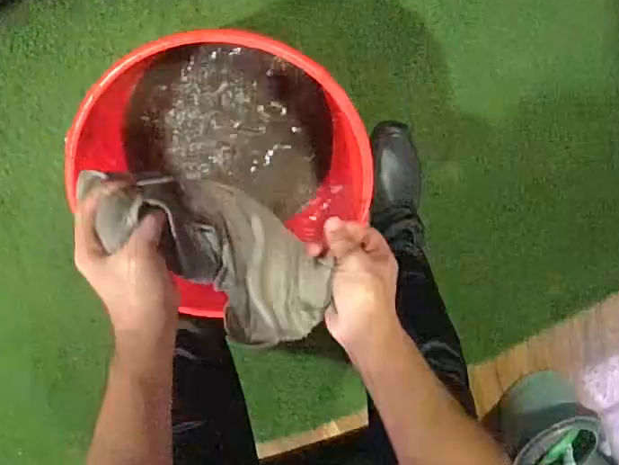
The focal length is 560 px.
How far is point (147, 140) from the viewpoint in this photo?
731 mm

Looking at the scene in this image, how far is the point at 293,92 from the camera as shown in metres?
0.731

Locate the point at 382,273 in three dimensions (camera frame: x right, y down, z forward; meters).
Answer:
(0.069, 0.039, 0.518)

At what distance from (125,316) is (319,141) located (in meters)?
0.435

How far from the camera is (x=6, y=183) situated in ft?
3.027

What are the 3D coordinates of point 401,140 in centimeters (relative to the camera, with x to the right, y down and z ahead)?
(16.2, -15.5, 94.5)

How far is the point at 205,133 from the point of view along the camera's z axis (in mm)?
740

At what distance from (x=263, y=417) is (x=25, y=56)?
3.003 ft

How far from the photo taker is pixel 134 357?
39.2 centimetres

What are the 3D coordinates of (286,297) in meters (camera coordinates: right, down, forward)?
(-0.021, 0.061, 0.525)

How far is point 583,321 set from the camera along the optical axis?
1190 millimetres

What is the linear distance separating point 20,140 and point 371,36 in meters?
0.648

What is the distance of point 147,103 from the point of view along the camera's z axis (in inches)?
28.20

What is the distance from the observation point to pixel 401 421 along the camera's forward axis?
1.449 feet

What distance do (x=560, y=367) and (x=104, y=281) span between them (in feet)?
3.889

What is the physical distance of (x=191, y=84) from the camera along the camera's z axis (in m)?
0.715
